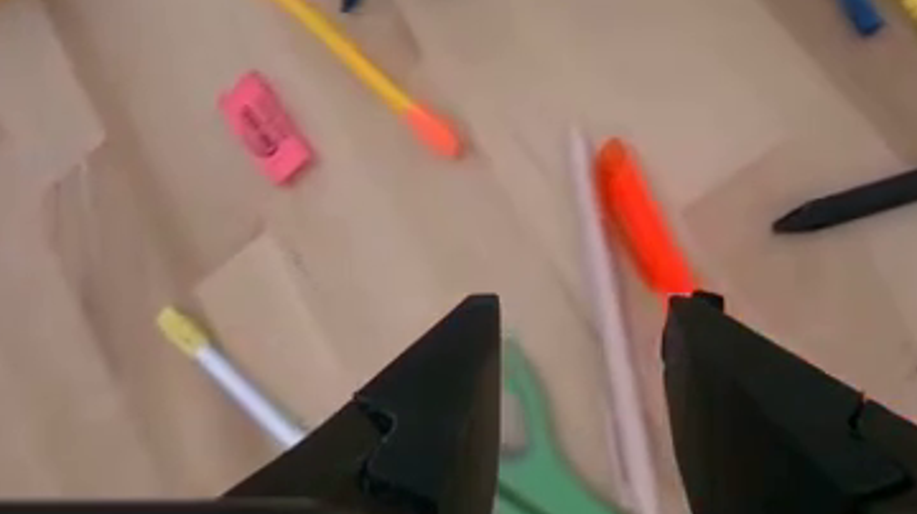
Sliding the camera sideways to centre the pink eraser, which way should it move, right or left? Left
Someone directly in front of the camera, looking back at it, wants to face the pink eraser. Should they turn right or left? Right
